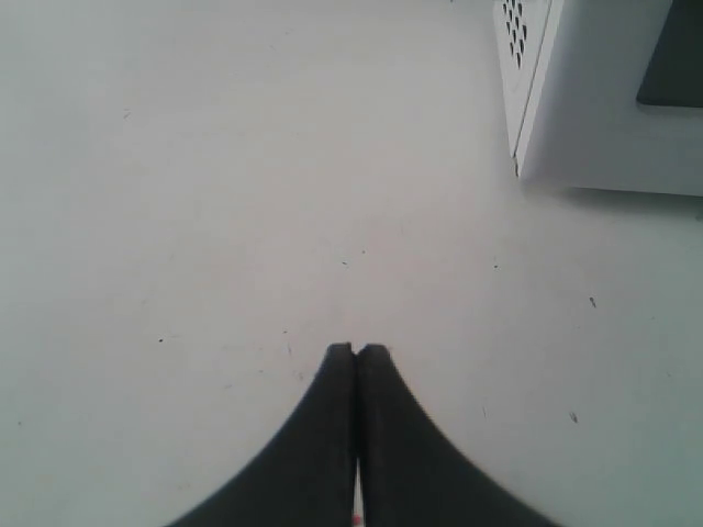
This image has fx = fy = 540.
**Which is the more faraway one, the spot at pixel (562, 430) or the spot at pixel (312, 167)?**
Given the spot at pixel (562, 430) and the spot at pixel (312, 167), the farther one from the lens is the spot at pixel (312, 167).

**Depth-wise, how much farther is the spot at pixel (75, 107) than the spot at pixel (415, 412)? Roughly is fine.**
Behind the spot at pixel (415, 412), at a greater camera distance, sits the spot at pixel (75, 107), by 38 cm.

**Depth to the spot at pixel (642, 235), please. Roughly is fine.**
The picture puts the spot at pixel (642, 235) at a depth of 34 cm.

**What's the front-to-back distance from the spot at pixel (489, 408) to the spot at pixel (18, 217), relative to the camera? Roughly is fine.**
The extra depth of the spot at pixel (18, 217) over the spot at pixel (489, 408) is 11 cm.

